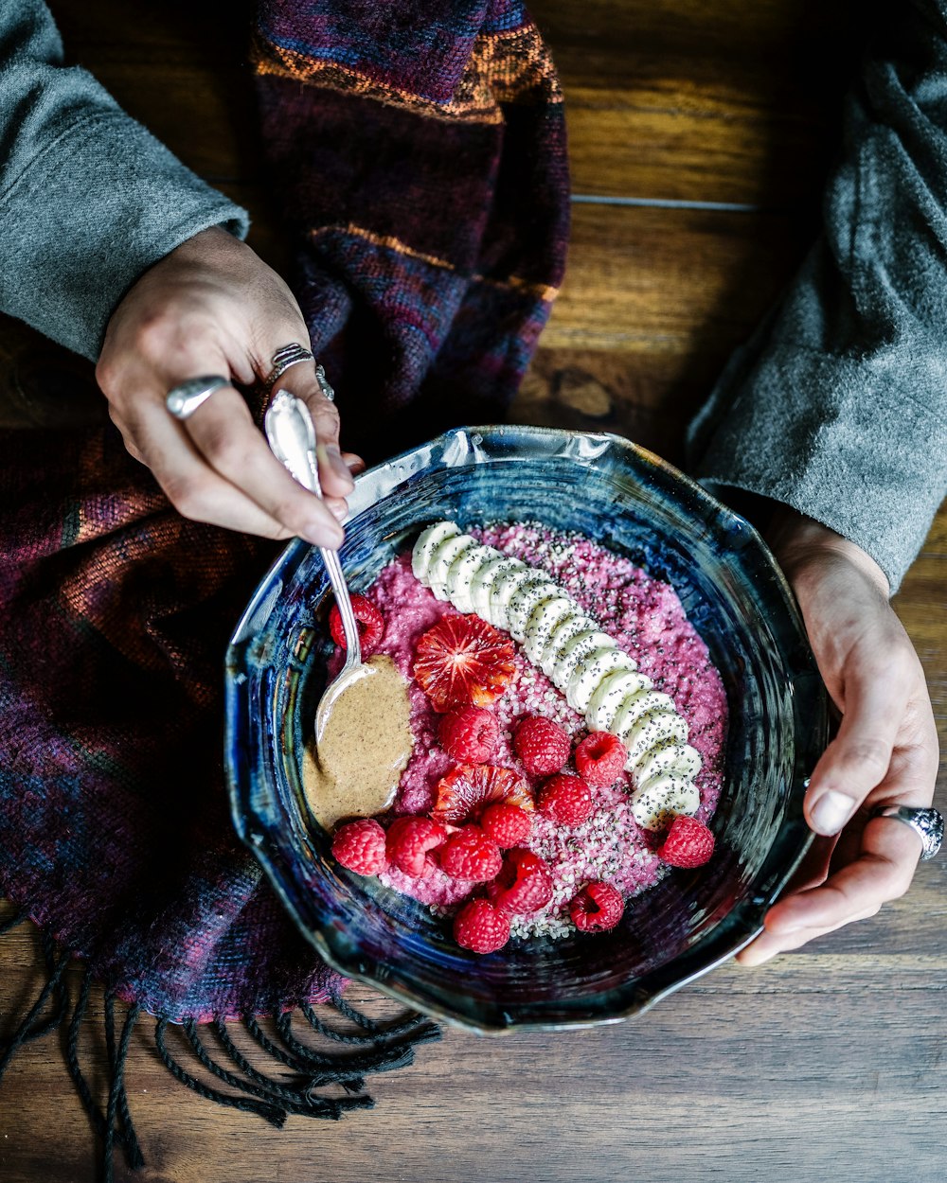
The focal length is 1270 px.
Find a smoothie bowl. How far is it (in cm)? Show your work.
Position in the image: (605, 678)
Edges: (501, 1028), (572, 432)
Span in pixels = √((572 - 501)² + (1028 - 432)²) = 600 px
Physical span ≈ 22.5 cm
Depth = focal length × physical span / span in pixels = 1270 × 22.5 / 600 = 47.6 cm
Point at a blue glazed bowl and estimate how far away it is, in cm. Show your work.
Position in the image: (709, 602)
Edges: (411, 1004), (657, 460)
Span in pixels = √((657 - 411)² + (1004 - 460)²) = 597 px
Physical span ≈ 21.9 cm
Depth = focal length × physical span / span in pixels = 1270 × 21.9 / 597 = 46.6 cm
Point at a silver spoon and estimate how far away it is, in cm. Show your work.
Position in the image: (304, 468)
Edges: (285, 391), (318, 741)
Span in pixels = √((318 - 285)² + (741 - 391)²) = 352 px
Physical span ≈ 11.7 cm
Depth = focal length × physical span / span in pixels = 1270 × 11.7 / 352 = 42.2 cm
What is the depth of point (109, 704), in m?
0.52
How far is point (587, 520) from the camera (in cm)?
50.5
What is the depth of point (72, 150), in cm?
48.5
